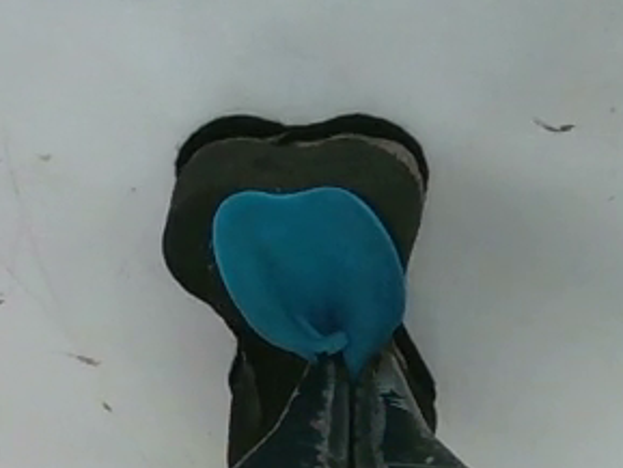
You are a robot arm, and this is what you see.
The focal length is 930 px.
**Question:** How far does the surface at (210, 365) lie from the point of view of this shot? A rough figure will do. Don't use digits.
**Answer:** Sixteen centimetres

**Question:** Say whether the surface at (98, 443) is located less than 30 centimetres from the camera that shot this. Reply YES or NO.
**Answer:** YES

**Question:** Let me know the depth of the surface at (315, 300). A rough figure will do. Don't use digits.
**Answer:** Twelve centimetres

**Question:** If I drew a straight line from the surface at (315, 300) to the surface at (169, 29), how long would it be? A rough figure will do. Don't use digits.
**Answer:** Five centimetres

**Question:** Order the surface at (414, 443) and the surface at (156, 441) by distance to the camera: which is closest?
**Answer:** The surface at (414, 443)

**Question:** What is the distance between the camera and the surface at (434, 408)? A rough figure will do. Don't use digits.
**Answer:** Seventeen centimetres

